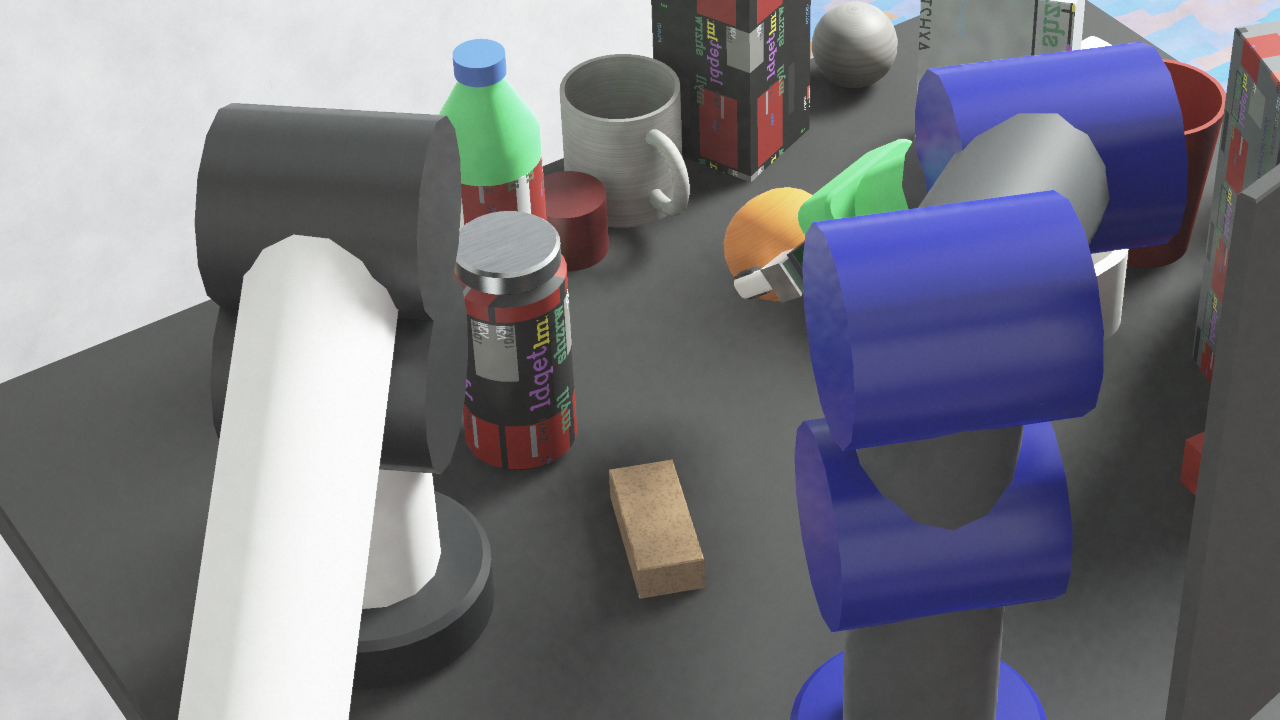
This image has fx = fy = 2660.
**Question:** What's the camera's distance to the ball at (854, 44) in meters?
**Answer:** Somewhere near 1.73 m.

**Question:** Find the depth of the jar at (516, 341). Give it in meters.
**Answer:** I'd estimate 1.43 m.

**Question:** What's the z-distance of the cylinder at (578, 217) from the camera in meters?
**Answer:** The depth is 1.61 m.

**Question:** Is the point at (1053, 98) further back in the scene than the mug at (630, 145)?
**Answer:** nope

